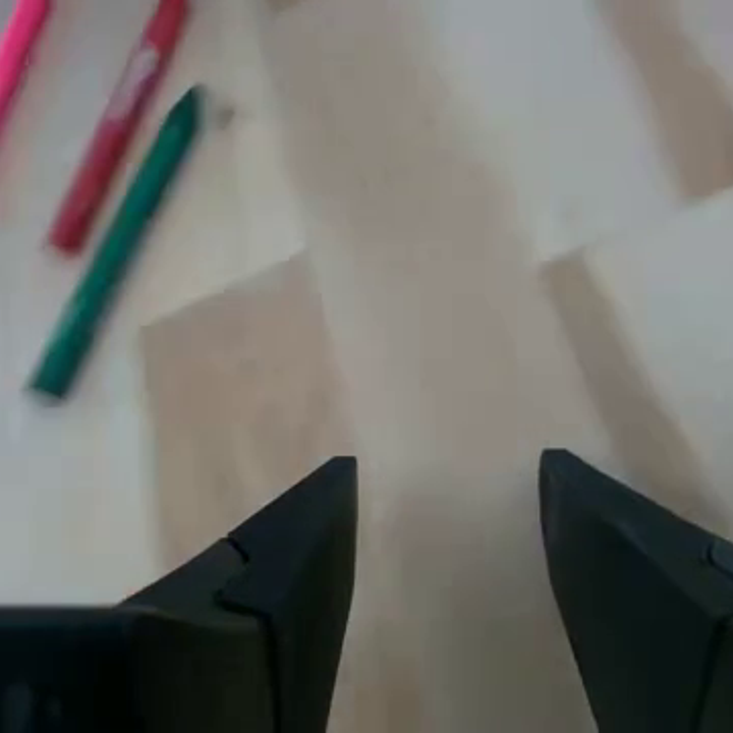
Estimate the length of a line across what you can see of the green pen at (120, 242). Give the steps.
Actual size ≈ 7.9 cm
Edge pixels: (45, 393), (199, 85)
Apparent size = √((199 - 45)² + (393 - 85)²) = 344 px
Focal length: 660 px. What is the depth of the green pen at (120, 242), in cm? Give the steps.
Distance from the camera = focal length · actual size / apparent size = 660 · 7.9 / 344 = 15.2 cm
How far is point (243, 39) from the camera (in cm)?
15.4
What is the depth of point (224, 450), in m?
0.12
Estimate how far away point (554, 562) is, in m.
0.10
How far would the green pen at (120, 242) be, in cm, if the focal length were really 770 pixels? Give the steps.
Distance from the camera = focal length · actual size / apparent size = 770 · 7.9 / 344 = 17.7 cm
